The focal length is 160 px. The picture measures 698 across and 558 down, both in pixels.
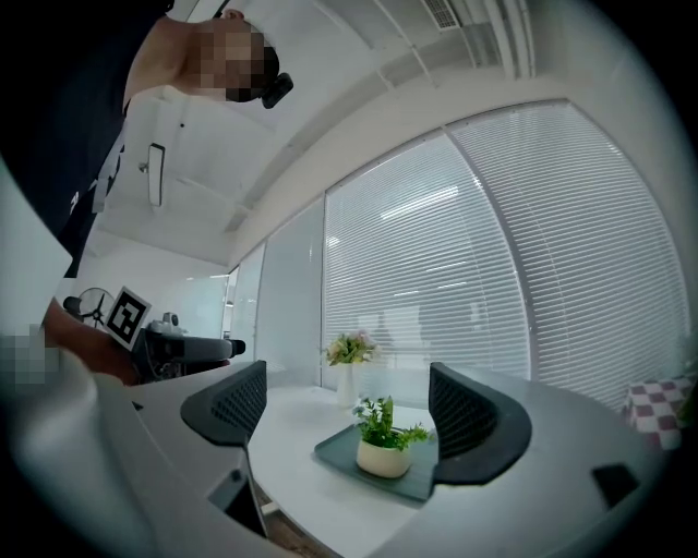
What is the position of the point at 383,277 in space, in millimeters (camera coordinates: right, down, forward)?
(182, -6, 860)

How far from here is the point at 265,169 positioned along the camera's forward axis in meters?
2.085

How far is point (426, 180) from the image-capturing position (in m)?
0.811

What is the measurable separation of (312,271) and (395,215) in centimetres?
71.2

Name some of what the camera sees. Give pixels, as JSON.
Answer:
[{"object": "dark green tray", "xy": [333, 455]}, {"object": "cream pot", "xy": [383, 445]}]

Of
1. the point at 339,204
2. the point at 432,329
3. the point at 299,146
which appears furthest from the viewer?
the point at 299,146

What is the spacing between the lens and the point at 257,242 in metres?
2.158

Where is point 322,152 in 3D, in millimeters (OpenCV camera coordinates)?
(-309, -1478, 1641)

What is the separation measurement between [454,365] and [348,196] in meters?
1.239

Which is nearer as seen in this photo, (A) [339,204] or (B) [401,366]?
(B) [401,366]

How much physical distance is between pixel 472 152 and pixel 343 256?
3.317 feet

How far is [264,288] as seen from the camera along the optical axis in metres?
1.717

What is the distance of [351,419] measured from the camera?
1.672 feet

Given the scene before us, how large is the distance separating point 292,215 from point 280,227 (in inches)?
10.05

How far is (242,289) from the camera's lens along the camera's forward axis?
2.210 m

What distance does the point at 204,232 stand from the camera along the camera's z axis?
9.011 feet

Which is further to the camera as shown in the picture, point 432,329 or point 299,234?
point 299,234

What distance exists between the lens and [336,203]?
1256 millimetres
